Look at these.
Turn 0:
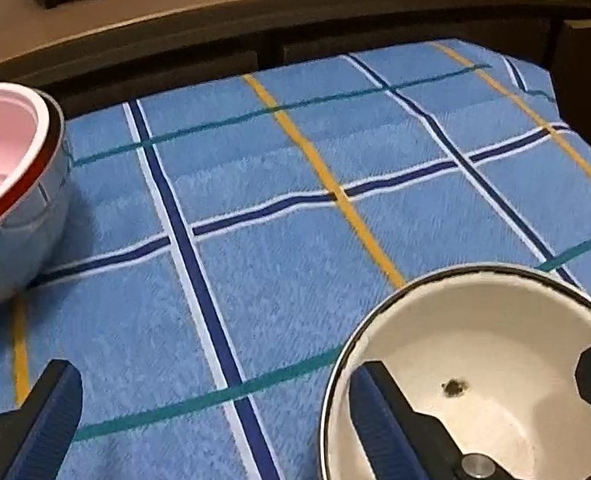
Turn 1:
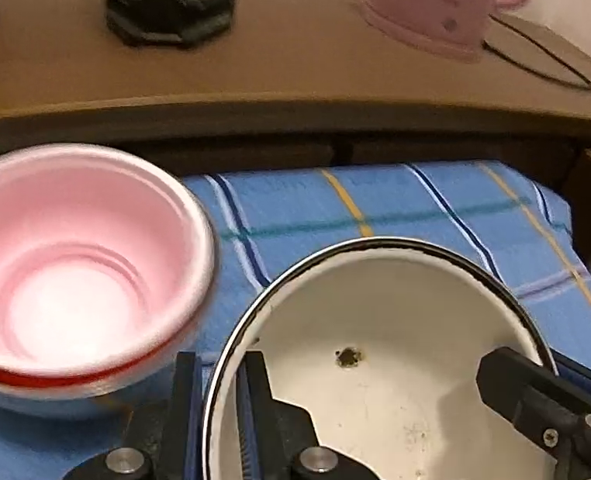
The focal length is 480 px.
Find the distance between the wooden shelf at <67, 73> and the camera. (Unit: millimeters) 283mm
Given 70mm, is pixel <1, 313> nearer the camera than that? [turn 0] no
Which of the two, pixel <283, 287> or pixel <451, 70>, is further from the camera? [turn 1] pixel <451, 70>
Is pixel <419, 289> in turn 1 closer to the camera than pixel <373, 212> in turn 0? yes
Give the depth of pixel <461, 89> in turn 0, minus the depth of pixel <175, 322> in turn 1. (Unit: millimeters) 147mm
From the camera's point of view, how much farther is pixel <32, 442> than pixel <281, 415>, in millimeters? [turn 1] 67mm
